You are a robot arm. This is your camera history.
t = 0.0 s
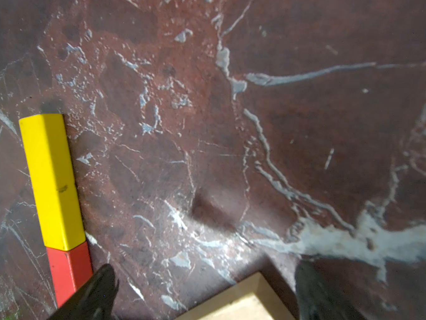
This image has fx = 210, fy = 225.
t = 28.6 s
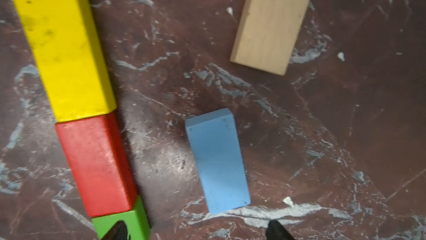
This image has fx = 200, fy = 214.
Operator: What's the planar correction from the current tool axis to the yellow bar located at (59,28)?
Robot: left 0.069m, then up 0.080m
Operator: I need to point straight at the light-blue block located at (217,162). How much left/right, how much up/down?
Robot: right 0.013m, then up 0.009m
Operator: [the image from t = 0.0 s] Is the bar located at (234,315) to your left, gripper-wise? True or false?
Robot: false
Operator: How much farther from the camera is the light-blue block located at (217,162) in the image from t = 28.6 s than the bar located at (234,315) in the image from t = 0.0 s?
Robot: 0.024m
